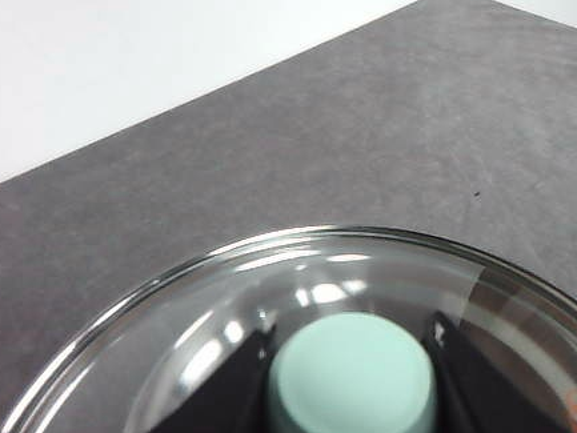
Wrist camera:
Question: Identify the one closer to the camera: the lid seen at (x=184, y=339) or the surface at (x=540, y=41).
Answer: lid seen at (x=184, y=339)

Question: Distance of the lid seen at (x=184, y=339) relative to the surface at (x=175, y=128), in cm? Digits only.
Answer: 43.2

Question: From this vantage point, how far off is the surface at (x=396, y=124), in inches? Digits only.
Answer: 22.6

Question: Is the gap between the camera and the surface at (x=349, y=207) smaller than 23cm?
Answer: Nope

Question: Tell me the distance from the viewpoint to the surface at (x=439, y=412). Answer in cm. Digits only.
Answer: 10.0

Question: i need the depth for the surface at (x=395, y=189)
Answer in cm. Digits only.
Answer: 49.8

